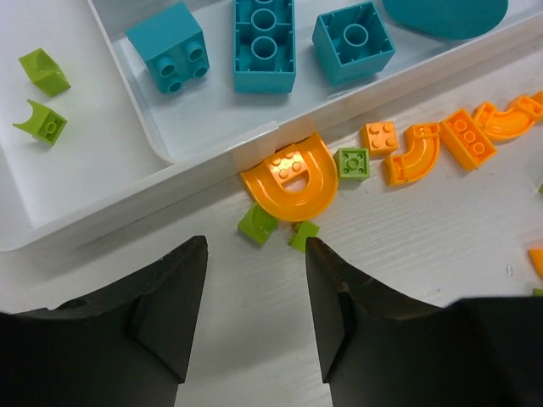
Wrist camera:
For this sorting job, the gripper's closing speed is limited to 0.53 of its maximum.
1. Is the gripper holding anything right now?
No, its fingers are apart and nothing is held between them.
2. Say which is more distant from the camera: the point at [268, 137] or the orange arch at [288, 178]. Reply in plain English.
That would be the orange arch at [288, 178].
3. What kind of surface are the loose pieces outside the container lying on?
They are lying on a plain, whitish flat surface.
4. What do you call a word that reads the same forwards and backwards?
It is called a palindrome.
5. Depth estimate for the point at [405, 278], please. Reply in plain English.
I'd estimate 179 mm.
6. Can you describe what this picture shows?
Two black gripper fingers point toward orange and green toy bricks, with more green bricks and some teal ones in a white tray behind them.
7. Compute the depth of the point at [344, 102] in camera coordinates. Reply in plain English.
157 mm or so.
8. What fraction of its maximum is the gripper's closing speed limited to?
It is limited to 0.53 of its maximum.
